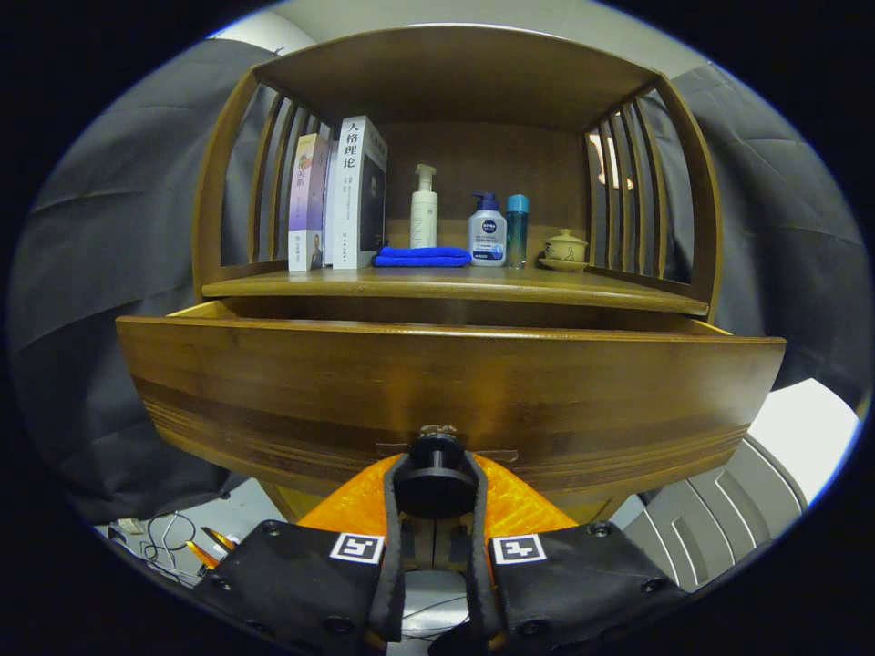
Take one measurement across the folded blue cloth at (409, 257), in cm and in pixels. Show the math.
True span ≈ 13.6 cm
Edge pixels: (374, 257), (471, 257)
Span in pixels = 471 - 374 = 97 px
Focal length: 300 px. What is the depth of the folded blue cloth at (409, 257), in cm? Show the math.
Depth = focal length * true span / span in pixels = 300 * 13.6 / 97 = 42.1 cm
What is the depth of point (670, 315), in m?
0.234
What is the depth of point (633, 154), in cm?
28.9
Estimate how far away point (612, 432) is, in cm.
14.3
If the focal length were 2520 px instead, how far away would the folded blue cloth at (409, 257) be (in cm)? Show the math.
Depth = focal length * true span / span in pixels = 2520 * 13.6 / 97 = 353.3 cm
